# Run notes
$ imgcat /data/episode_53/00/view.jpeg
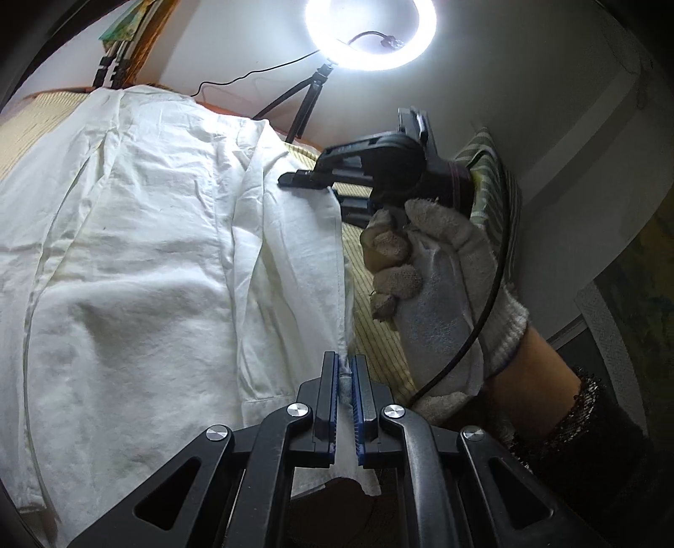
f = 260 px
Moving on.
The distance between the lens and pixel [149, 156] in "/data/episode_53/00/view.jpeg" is 19.1 cm.
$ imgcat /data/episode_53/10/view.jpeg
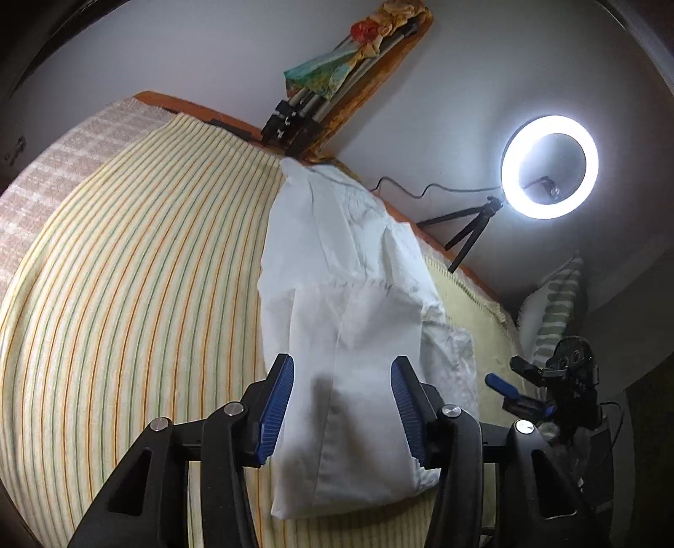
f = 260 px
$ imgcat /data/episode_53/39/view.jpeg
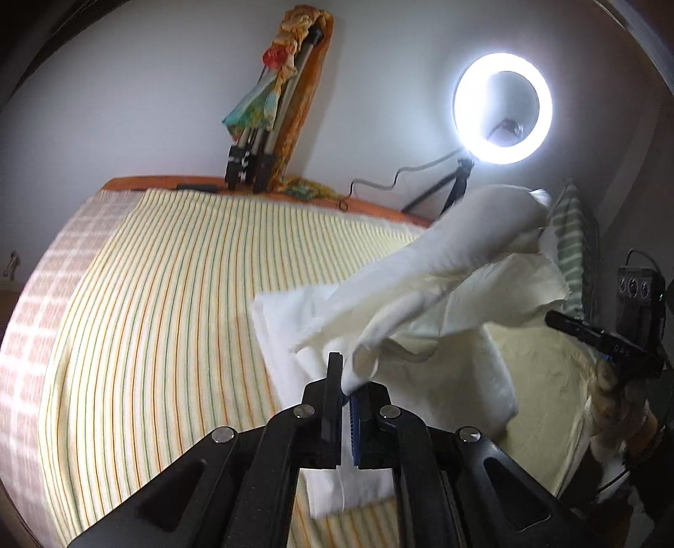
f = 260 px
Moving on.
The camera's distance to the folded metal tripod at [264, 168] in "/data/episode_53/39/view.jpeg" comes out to 37.2 cm.
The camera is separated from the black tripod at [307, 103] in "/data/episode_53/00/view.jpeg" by 42.2 cm.
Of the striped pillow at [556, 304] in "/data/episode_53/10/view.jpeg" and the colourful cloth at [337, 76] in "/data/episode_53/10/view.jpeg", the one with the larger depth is the striped pillow.
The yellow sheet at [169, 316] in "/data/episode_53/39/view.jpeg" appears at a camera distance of 19.3 cm.
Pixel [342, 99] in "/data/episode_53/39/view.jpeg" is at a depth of 36.1 cm.
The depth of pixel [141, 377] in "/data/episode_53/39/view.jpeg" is 14.7 cm.
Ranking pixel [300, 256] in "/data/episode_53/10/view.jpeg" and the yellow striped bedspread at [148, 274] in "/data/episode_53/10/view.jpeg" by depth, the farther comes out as pixel [300, 256] in "/data/episode_53/10/view.jpeg".
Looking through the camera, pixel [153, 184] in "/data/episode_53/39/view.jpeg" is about 32.4 cm away.
